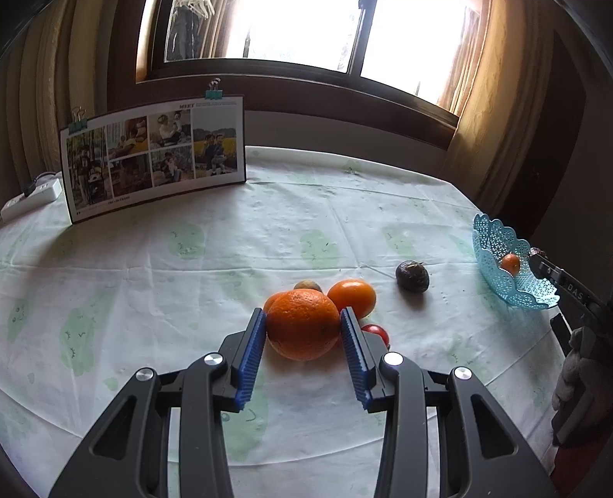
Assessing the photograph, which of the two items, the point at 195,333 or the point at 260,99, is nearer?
the point at 195,333

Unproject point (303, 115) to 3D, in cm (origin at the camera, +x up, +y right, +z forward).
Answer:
(41.8, -0.8, 66.1)

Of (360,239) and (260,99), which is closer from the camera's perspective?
(360,239)

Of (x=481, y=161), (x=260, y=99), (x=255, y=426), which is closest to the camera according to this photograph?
(x=255, y=426)

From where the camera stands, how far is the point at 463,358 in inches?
7.38

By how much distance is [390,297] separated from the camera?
9.34 inches

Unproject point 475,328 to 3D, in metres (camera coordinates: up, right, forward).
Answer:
(-0.093, 0.201, 0.219)

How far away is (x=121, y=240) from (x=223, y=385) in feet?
0.845

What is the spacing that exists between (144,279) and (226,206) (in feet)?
0.493

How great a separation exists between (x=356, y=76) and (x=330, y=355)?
893 mm

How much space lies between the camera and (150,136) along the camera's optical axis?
0.252 meters

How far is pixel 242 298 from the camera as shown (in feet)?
0.670

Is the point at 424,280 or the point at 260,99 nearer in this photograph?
the point at 424,280

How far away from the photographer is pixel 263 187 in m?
0.360

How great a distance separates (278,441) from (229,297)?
0.422ft

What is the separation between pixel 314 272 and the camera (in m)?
0.246

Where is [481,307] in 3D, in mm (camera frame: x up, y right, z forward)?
(-77, 233, 247)

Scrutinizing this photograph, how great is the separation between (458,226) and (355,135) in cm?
49.5

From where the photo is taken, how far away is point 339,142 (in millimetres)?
744

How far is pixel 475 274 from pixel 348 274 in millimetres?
221

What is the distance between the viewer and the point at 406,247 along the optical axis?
1.019 feet

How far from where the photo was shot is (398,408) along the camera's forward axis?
0.164 feet

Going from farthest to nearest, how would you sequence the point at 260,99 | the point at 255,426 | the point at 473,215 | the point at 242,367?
the point at 260,99, the point at 473,215, the point at 255,426, the point at 242,367
